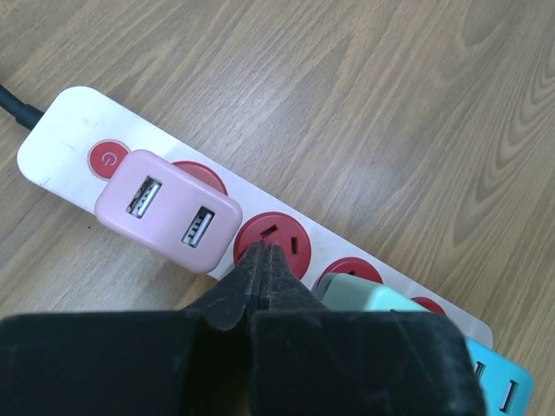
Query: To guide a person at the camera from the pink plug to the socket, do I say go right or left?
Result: left
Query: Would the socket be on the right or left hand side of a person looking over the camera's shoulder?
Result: left
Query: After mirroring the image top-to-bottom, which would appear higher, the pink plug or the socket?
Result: the pink plug
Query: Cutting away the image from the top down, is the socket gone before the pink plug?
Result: yes
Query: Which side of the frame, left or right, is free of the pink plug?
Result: right
